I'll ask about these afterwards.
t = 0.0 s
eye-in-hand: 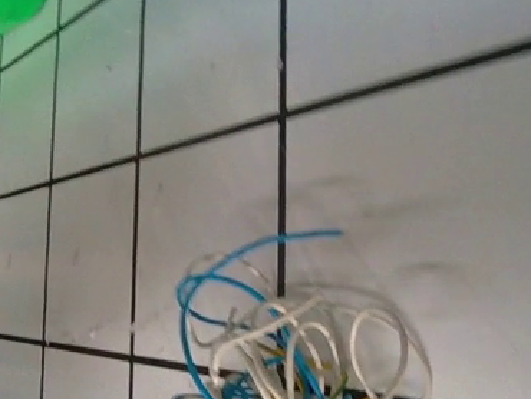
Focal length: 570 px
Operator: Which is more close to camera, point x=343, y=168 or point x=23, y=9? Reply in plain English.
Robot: Weighing point x=343, y=168 against point x=23, y=9 for camera distance, the nearer is point x=343, y=168.
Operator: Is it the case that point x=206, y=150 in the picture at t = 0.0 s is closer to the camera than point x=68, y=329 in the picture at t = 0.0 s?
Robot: yes
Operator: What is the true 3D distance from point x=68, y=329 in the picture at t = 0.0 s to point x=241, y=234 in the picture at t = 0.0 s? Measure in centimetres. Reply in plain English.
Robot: distance from point x=68, y=329 in the picture at t = 0.0 s to point x=241, y=234 in the picture at t = 0.0 s is roughly 15.3 cm
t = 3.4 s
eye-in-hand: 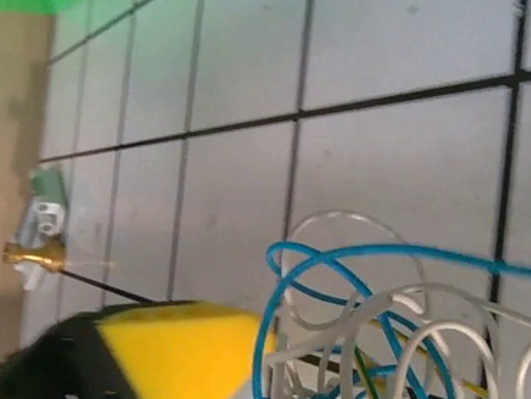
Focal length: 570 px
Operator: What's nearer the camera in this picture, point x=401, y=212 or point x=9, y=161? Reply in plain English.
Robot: Of point x=401, y=212 and point x=9, y=161, the shallower in depth is point x=401, y=212.
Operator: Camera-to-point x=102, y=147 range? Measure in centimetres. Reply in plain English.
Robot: From where the picture was taken, point x=102, y=147 is about 43.7 cm away.
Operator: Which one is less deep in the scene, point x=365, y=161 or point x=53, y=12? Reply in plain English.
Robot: Looking at point x=365, y=161 and point x=53, y=12, the camera sits closer to point x=365, y=161.
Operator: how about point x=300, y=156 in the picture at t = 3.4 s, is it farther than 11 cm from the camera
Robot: yes
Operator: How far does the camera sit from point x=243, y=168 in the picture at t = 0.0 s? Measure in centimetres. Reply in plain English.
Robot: The range from the camera to point x=243, y=168 in the picture at t = 0.0 s is 23.2 cm.
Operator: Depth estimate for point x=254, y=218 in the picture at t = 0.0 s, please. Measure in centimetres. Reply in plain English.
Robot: The range from the camera to point x=254, y=218 in the picture at t = 0.0 s is 22.3 cm.
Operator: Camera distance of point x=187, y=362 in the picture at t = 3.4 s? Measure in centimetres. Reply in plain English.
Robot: Relative to the camera, point x=187, y=362 in the picture at t = 3.4 s sits at a depth of 20.5 cm.
